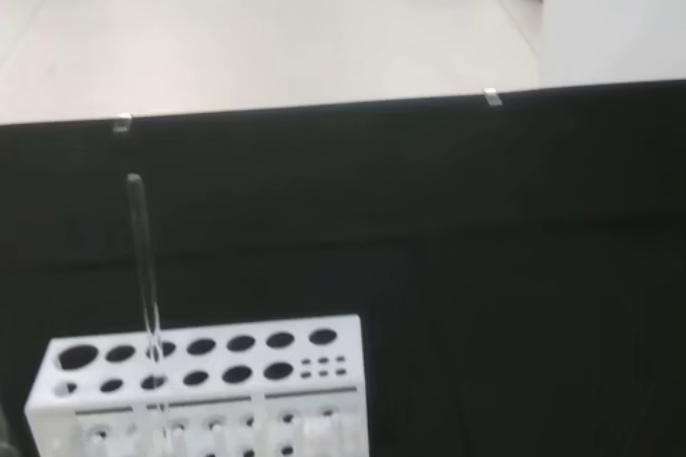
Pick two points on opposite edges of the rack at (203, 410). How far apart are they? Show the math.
Real span ≈ 22.9 cm
Opposite edges: (34, 435), (367, 407)
Span in the image = √((367 - 34)² + (435 - 407)²) = 334 px
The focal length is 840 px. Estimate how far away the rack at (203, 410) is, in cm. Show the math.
Distance = focal length · real span / span in the image = 840 · 22.9 / 334 = 57.6 cm
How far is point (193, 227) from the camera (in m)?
0.912
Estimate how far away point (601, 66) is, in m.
1.655
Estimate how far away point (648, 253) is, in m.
0.868
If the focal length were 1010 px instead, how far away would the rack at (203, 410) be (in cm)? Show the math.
Distance = focal length · real span / span in the image = 1010 · 22.9 / 334 = 69.2 cm
